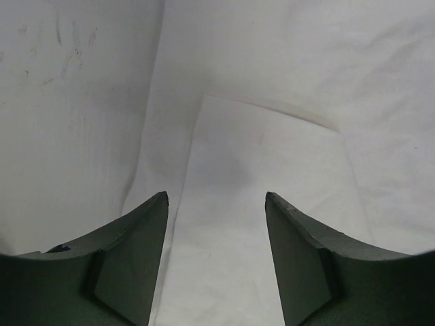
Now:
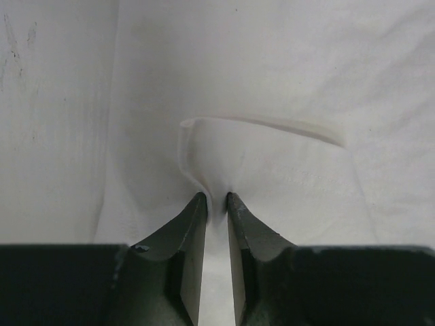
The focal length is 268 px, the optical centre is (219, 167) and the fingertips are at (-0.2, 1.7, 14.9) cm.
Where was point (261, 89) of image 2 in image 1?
[269, 84]
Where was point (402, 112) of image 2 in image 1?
[383, 108]
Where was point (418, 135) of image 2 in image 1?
[397, 127]
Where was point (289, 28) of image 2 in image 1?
[292, 38]
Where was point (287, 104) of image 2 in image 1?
[289, 97]
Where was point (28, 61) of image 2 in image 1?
[87, 57]
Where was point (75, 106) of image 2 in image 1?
[121, 92]
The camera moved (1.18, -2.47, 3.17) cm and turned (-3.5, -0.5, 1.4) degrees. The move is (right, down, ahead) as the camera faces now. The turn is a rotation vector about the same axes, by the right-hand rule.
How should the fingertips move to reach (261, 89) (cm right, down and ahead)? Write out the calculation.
Match in image 1: (269, 84)
Lens distortion: small
Corrected for the turn = (269, 84) rotated by (3.5, 0.5, -1.4) degrees = (270, 64)
Shift in y = 64 − 89 = -25 px
Pixels from centre = 64 − 167 = -103 px
Depth = (focal length × move down − pixels from centre × move ahead) ÷ shift = (268 × (-2.47) − (-103) × 3.17) ÷ (-25) = (-661.96 − (-326.51)) ÷ (-25) = -335.45 ÷ (-25) = 13.4 cm
Right of the camera = (x − centre x) × depth ÷ focal length = (261 − 219) × 13.4 ÷ 268 = 2.1 cm
Down from the camera = (y − centre y) × depth ÷ focal length = (89 − 167) × 13.4 ÷ 268 = -3.9 cm
Offset = (right, down, depth) − fingertips = (2.1, -3.9, 13.4) − (-0.2, 1.7, 14.9) = (2.3, -5.6, -1.5) cm
Between the fingers? no
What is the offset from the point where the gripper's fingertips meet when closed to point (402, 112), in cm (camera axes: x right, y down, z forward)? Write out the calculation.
Match in image 1: (383, 108)
Lens distortion: small
Corrected for the turn = (383, 108) rotated by (3.5, 0.5, -1.4) degrees = (387, 86)
Shift in y = 86 − 112 = -26 px
Pixels from centre = 86 − 167 = -81 px
Depth = (focal length × move down − pixels from centre × move ahead) ÷ shift = (268 × (-2.47) − (-81) × 3.17) ÷ (-26) = (-661.96 − (-256.77)) ÷ (-26) = -405.19 ÷ (-26) = 15.6 cm
Right of the camera = (x − centre x) × depth ÷ focal length = (402 − 219) × 15.6 ÷ 268 = 10.7 cm
Down from the camera = (y − centre y) × depth ÷ focal length = (112 − 167) × 15.6 ÷ 268 = -3.2 cm
Offset = (right, down, depth) − fingertips = (10.7, -3.2, 15.6) − (-0.2, 1.7, 14.9) = (10.9, -4.9, 0.7) cm
Between the fingers? no
